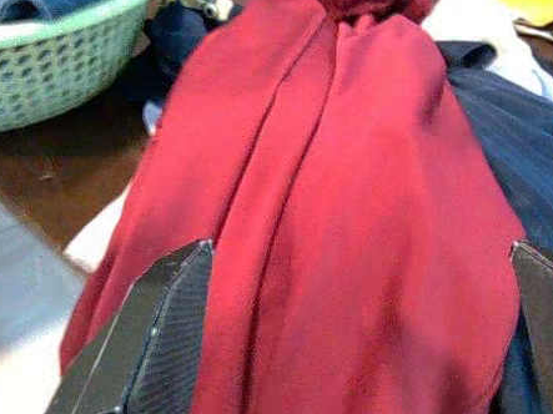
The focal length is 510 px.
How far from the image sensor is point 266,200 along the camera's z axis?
21.4cm

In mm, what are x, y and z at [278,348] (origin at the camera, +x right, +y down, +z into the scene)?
(1, 49, 178)

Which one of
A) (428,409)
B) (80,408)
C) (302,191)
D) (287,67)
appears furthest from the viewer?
(287,67)

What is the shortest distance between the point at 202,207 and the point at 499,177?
0.143 m

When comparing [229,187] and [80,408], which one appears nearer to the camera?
[80,408]

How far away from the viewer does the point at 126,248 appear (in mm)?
213

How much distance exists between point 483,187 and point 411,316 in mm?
83

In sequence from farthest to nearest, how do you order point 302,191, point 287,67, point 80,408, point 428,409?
point 287,67 > point 302,191 > point 428,409 > point 80,408

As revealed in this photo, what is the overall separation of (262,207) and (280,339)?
5.7 cm

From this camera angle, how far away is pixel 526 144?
0.261 metres

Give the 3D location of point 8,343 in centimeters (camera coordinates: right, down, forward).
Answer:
(-48.6, 24.7, 96.9)

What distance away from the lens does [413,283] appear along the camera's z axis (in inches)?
7.10

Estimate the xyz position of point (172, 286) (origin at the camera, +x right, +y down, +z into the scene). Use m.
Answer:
(-0.018, 0.013, 0.089)

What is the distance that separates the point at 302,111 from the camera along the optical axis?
0.252 m

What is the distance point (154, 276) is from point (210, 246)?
0.069ft

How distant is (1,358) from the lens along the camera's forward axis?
951mm

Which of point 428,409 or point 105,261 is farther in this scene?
point 105,261

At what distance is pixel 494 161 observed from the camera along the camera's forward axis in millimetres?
247

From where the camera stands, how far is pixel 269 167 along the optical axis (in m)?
0.227

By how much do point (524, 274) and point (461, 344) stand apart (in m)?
0.081

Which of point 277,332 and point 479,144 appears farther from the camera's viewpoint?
point 479,144

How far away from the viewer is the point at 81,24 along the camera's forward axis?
271 mm

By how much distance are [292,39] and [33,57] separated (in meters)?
0.143
